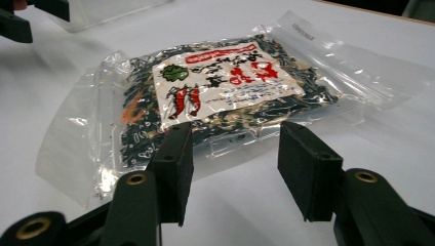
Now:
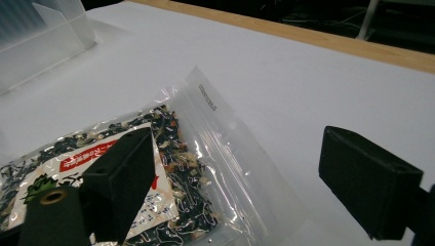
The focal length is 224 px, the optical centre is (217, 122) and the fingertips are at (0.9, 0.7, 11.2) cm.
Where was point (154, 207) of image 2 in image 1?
[282, 86]
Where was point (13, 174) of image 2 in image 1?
[140, 65]
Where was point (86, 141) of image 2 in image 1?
[202, 49]
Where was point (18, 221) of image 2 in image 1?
[163, 87]
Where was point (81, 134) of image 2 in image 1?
[195, 45]
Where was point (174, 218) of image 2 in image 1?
[301, 94]
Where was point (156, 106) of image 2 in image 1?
[256, 34]
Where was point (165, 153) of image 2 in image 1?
[280, 58]
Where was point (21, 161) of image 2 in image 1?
[145, 57]
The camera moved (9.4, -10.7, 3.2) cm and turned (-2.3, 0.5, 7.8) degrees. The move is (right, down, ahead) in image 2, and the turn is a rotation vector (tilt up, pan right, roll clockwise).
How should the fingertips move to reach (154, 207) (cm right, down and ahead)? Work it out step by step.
In image 1: (282, 86)
Lens distortion: small
Corrected for the turn = (282, 86) rotated by (2.3, -0.5, -7.8) degrees = (274, 68)
Shift in y = 68 - 207 = -139 px
Pixels from centre = 68 - 122 = -54 px
Depth = (focal length * move down - pixels from centre * move ahead) / shift = (224 * (-10.7) - (-54) * 3.2) / (-139) = (-2396.8 - (-172.8)) / (-139) = -2224 / (-139) = 16.0 cm
Right of the camera = (x - centre x) * depth / focal length = (154 - 217) * 16.0 / 224 = -4.5 cm
Down from the camera = (y - centre y) * depth / focal length = (207 - 122) * 16.0 / 224 = 6.1 cm
Offset = (right, down, depth) - fingertips = (-4.5, 6.1, 16.0) - (0.9, 0.7, 11.2) = (-5.4, 5.4, 4.8) cm
Between the fingers? no
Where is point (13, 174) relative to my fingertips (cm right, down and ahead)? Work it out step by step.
In image 1: (140, 65)
Lens distortion: small
Corrected for the turn = (140, 65) rotated by (2.3, -0.5, -7.8) degrees = (129, 66)
Shift in x = 129 - 13 = 116 px
Pixels from centre = 129 - 217 = -88 px
Depth = (focal length * move right - pixels from centre * move ahead) / shift = (224 * 9.4 - (-88) * 3.2) / 116 = (2105.6 - (-281.6)) / 116 = 2387.2 / 116 = 20.6 cm
Right of the camera = (x - centre x) * depth / focal length = (13 - 217) * 20.6 / 224 = -18.8 cm
Down from the camera = (y - centre y) * depth / focal length = (174 - 122) * 20.6 / 224 = 4.8 cm
Offset = (right, down, depth) - fingertips = (-18.8, 4.8, 20.6) - (0.9, 0.7, 11.2) = (-19.7, 4.1, 9.4) cm
Between the fingers? no
